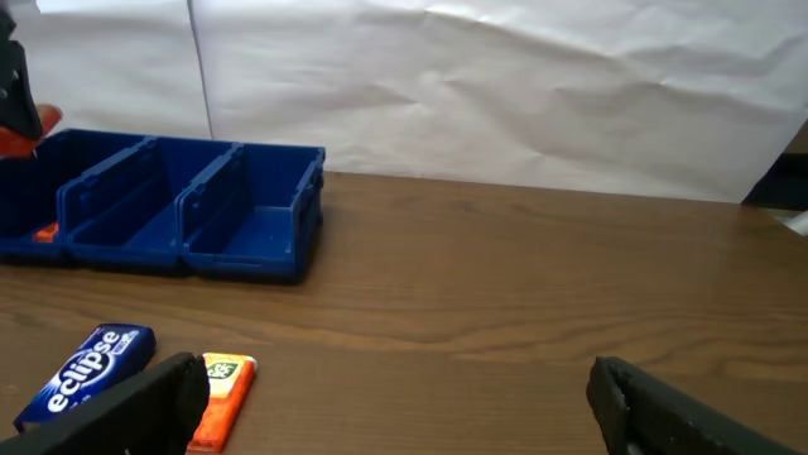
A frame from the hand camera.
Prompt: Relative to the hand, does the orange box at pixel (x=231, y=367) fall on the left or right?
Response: left

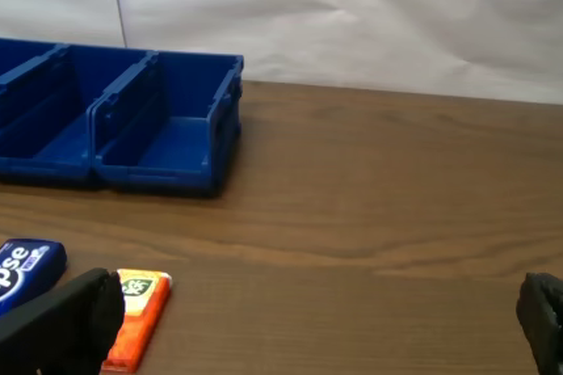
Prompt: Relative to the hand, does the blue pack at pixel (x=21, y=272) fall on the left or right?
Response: left

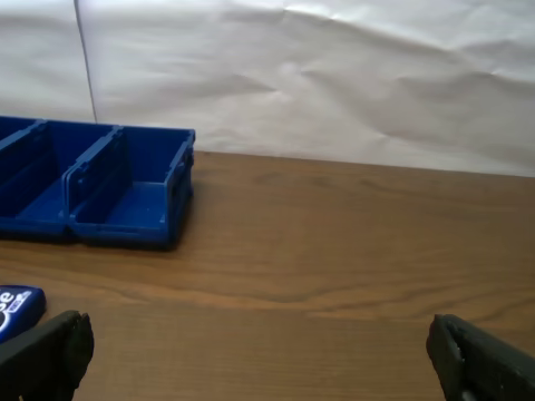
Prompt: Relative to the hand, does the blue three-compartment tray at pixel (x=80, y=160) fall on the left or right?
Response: left

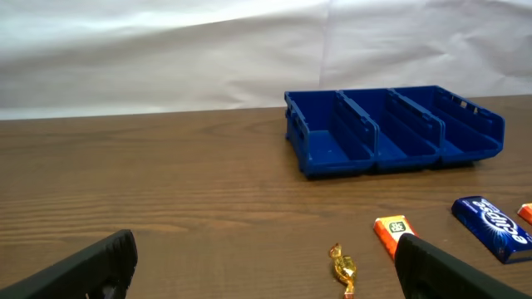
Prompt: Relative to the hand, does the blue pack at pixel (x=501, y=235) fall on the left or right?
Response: right

